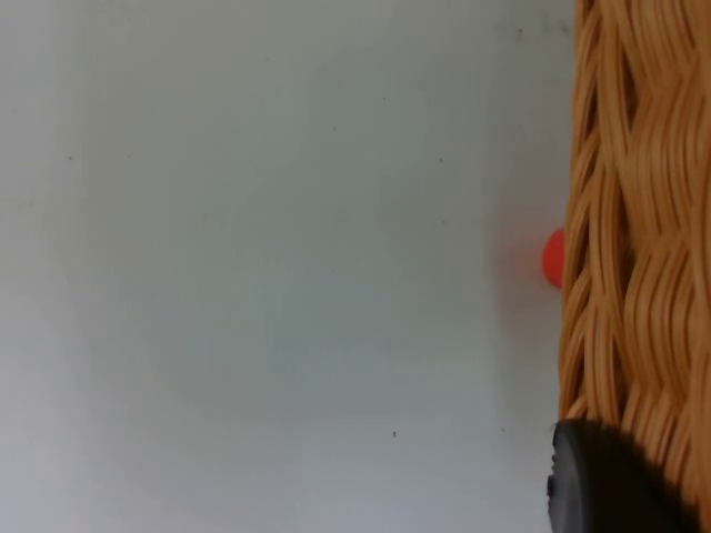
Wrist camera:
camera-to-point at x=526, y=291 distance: 11.8in.
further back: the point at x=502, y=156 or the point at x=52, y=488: The point at x=502, y=156.
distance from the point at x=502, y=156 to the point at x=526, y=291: 2.4in.
